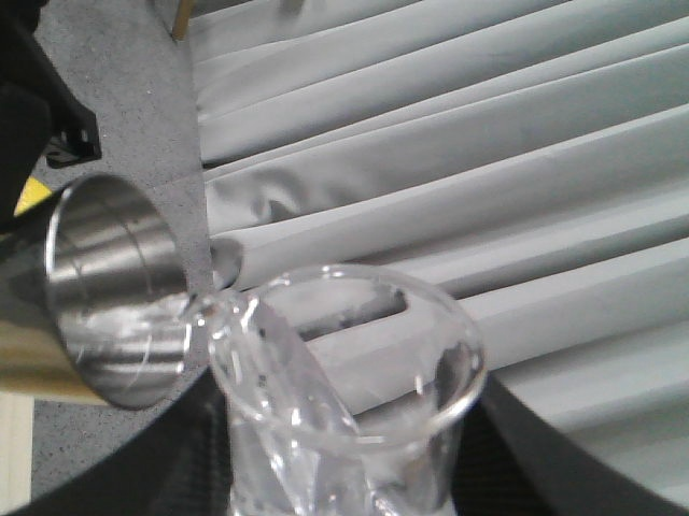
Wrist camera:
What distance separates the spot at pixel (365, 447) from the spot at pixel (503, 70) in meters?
0.745

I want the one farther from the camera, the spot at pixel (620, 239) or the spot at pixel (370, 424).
spot at pixel (620, 239)

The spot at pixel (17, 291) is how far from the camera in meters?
0.082

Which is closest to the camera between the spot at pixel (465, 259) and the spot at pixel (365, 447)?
spot at pixel (365, 447)

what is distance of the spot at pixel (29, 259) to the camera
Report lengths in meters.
0.081

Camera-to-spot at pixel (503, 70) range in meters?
0.734

